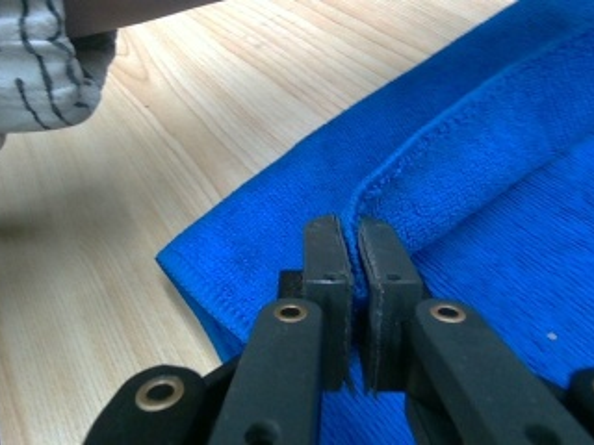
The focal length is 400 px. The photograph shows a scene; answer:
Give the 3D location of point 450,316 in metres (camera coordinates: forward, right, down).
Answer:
(0.070, 0.027, 0.017)

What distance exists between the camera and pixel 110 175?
0.219 meters

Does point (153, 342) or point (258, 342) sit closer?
point (258, 342)

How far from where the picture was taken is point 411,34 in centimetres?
24.1

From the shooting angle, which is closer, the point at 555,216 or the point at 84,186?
the point at 555,216

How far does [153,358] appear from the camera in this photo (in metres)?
0.155

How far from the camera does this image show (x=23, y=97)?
118mm

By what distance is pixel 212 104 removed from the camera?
0.237 meters

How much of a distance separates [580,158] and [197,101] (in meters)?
0.199

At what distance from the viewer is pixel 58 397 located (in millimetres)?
154

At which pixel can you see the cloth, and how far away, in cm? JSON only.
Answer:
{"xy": [568, 186], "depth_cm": 15.9}

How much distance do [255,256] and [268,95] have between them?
0.408ft

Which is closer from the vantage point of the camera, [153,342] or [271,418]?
[271,418]

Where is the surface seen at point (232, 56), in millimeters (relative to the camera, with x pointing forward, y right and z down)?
(261, -41, -107)

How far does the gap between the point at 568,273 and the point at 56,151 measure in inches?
10.32

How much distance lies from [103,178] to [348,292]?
18.4 centimetres

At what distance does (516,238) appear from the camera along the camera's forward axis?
14.7 centimetres

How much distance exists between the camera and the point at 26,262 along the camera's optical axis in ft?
0.638
